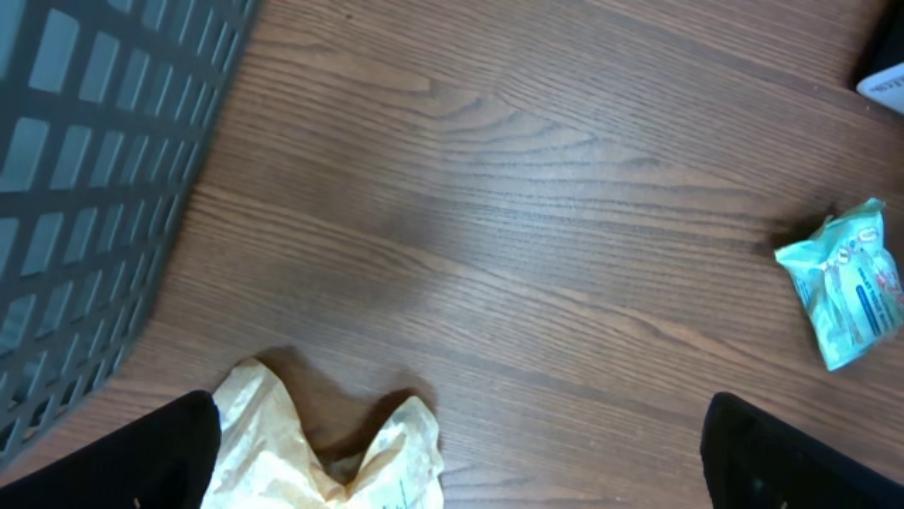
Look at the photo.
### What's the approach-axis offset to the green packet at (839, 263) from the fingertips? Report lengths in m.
I'd say 0.24 m.

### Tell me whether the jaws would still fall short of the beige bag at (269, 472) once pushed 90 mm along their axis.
Yes.

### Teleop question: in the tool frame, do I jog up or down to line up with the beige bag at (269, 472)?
In the end effector's frame, pointing straight at the beige bag at (269, 472) requires the gripper to move down.

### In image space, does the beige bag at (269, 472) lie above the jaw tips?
No.

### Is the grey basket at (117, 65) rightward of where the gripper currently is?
No.

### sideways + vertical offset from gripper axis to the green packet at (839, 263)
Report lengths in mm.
Move the gripper 293 mm to the right and 86 mm down.

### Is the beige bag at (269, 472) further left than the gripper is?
Yes.

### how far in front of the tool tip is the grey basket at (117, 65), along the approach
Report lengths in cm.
About 13 cm along the axis.

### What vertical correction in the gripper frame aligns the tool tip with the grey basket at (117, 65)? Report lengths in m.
The up/down move of the end effector in its own frame that lines it up with the grey basket at (117, 65) is 0.06 m up.

